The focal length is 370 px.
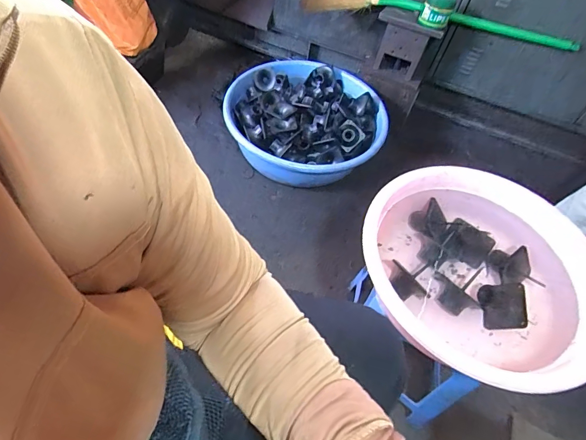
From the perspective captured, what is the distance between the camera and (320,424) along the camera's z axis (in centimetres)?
23.8

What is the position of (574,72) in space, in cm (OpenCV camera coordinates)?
(114.9, -61.2, 159.5)

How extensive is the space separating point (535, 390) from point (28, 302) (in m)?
0.677

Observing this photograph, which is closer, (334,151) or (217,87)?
(334,151)

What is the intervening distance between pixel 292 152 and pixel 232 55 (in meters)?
0.992

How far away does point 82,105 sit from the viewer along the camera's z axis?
15.1 cm

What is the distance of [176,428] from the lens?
0.312m

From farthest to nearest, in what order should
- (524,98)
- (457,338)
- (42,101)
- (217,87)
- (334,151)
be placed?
(217,87) → (524,98) → (334,151) → (457,338) → (42,101)

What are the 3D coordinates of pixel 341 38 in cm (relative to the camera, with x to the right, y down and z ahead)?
(21.6, -83.4, 167.4)

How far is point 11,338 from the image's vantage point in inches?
5.35

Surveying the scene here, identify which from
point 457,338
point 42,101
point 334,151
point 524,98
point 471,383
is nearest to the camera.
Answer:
point 42,101

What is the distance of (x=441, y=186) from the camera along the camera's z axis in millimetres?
852

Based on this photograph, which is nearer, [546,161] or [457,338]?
[457,338]

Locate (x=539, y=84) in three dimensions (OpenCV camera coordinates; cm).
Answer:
(100.7, -56.5, 158.7)

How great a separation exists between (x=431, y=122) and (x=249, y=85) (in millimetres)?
900

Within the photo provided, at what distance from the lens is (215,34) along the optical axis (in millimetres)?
2040

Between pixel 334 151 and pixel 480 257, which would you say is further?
pixel 334 151

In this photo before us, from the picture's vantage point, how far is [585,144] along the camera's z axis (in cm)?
167.8

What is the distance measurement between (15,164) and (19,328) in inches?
2.49

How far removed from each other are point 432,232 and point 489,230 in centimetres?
15.6

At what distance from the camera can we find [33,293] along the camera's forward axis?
13.9 centimetres

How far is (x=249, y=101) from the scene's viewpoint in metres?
1.459

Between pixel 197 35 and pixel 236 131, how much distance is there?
46.37 inches
